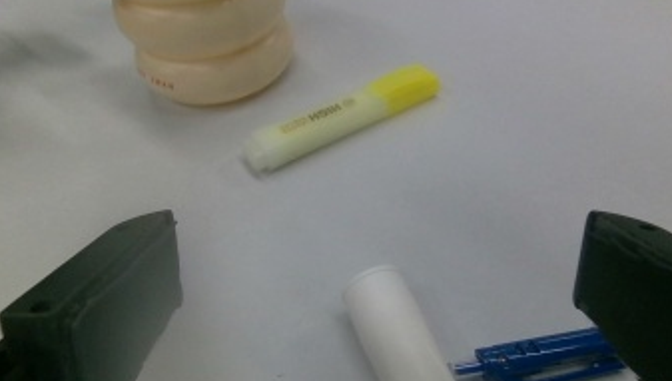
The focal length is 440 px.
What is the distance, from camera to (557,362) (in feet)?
0.47

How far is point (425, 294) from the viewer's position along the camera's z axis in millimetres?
174

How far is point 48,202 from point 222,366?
5.56 inches

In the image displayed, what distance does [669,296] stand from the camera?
0.07 meters

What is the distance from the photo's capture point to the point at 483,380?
149 mm

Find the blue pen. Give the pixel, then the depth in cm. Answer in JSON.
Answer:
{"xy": [545, 358], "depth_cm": 14.4}

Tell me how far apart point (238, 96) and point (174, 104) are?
45 mm

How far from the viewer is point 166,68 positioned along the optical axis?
0.822 ft

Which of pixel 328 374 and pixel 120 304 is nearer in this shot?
pixel 120 304

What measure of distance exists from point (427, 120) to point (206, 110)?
0.14m

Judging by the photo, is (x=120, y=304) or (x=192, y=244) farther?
(x=192, y=244)

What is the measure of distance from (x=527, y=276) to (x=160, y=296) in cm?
14.6

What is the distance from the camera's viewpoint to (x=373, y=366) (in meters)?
0.15

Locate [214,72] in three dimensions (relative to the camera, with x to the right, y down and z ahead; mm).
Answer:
(-70, -68, 252)

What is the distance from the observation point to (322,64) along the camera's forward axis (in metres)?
0.30

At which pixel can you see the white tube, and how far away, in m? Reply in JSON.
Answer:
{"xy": [411, 356], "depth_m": 0.142}

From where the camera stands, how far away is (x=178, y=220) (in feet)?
0.69

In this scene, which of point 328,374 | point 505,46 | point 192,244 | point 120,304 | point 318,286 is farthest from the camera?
point 505,46

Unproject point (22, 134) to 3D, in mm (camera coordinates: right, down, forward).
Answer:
(-196, -35, 271)
